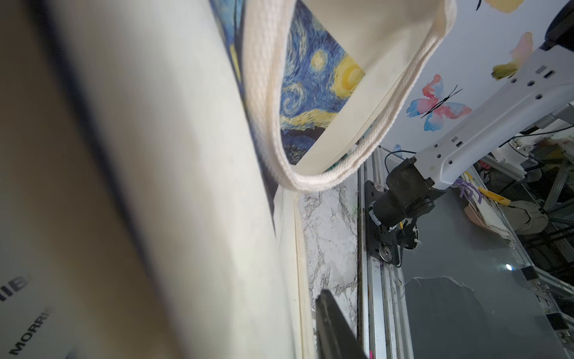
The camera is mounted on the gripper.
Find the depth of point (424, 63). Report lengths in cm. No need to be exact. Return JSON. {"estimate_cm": 15}
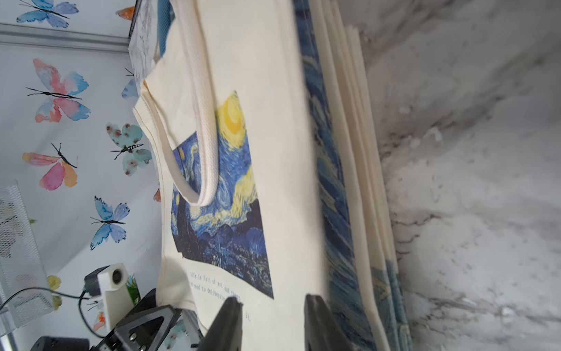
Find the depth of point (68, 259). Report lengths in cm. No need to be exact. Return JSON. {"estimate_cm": 58}
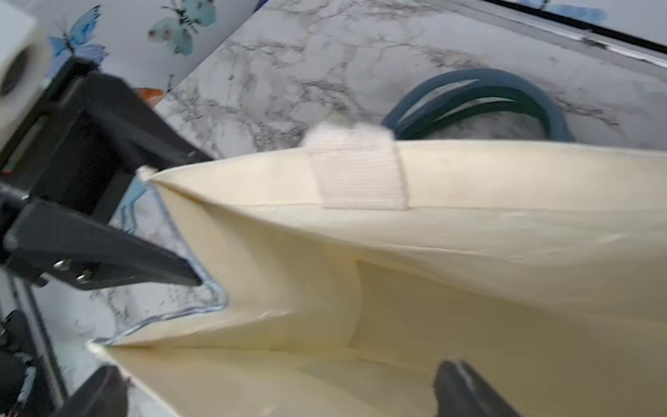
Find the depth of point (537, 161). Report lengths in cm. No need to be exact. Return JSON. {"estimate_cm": 14}
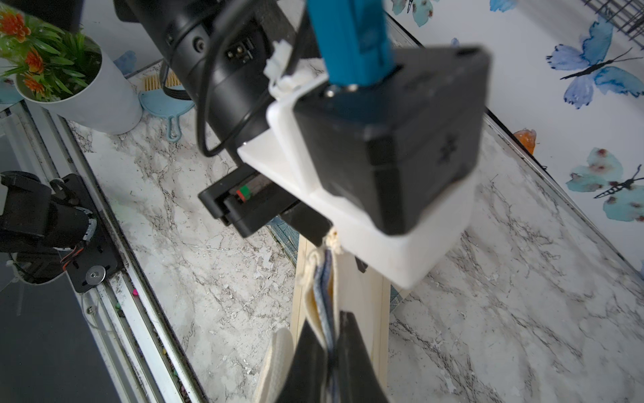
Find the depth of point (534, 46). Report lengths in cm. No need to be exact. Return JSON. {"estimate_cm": 40}
